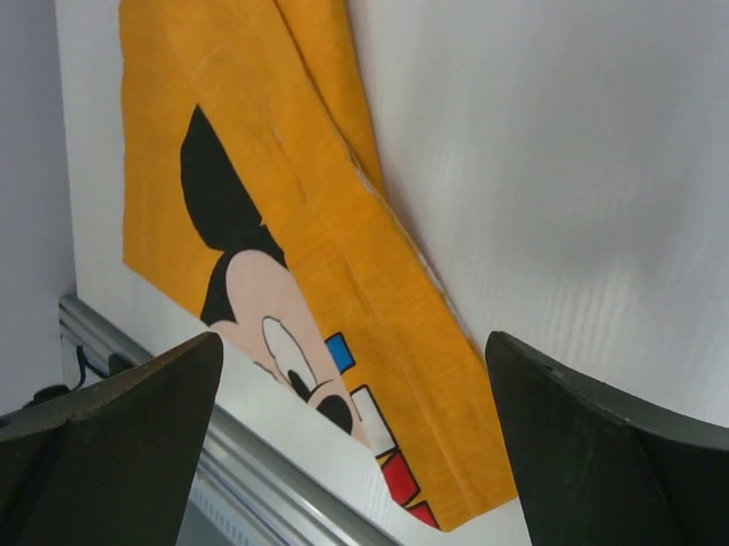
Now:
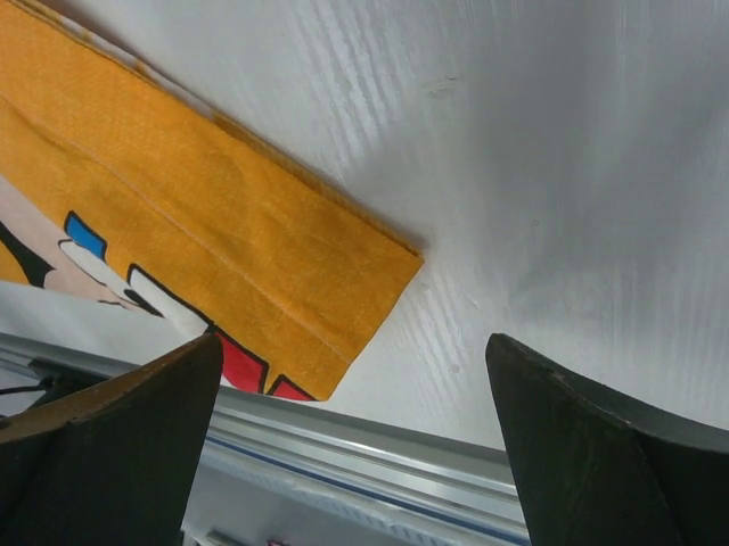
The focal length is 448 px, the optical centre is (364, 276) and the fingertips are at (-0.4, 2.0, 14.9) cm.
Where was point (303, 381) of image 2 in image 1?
[438, 512]
